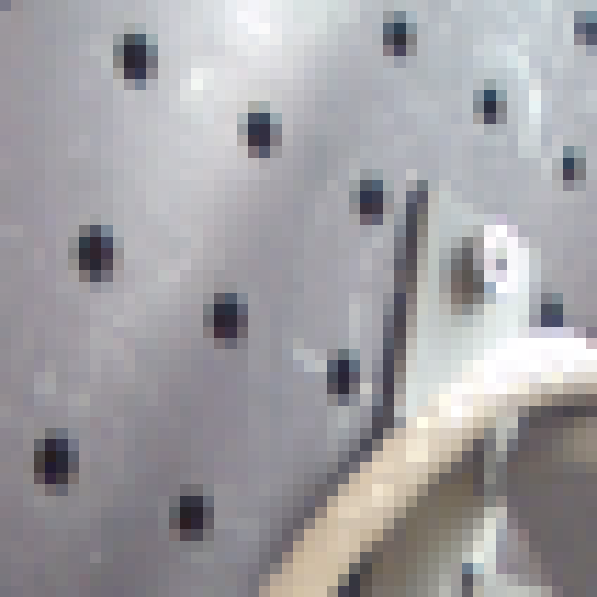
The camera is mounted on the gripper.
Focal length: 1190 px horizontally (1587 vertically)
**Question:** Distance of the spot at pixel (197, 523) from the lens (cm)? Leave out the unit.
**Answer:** 20

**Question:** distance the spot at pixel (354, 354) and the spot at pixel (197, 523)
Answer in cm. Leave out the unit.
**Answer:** 3

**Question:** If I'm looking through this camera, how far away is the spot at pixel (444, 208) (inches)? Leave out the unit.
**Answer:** 8

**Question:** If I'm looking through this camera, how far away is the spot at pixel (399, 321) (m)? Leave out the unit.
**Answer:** 0.21

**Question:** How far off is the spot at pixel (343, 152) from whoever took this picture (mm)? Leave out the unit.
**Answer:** 204

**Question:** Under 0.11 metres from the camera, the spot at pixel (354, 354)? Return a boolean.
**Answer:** false

